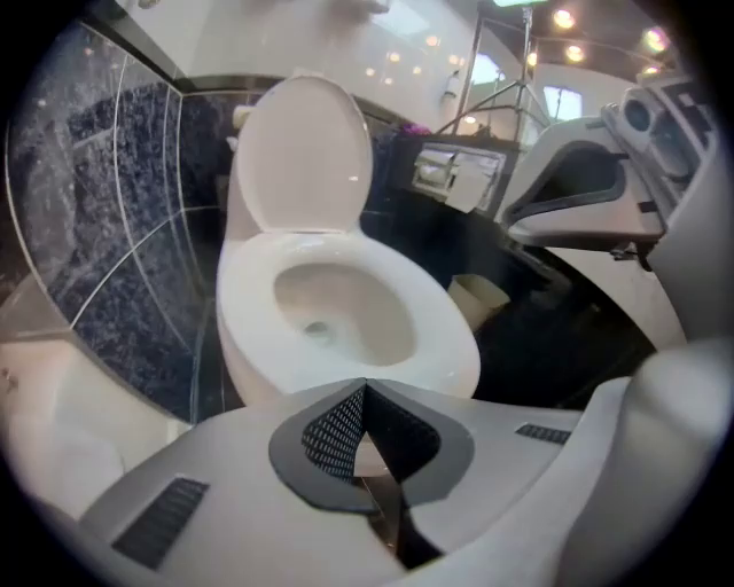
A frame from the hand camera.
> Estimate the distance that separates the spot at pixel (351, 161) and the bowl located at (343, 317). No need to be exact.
Around 450 mm, point to point.
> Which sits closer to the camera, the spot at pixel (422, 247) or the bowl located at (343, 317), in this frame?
Closer: the bowl located at (343, 317)
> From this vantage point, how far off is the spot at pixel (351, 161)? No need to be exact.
Close to 423 mm.
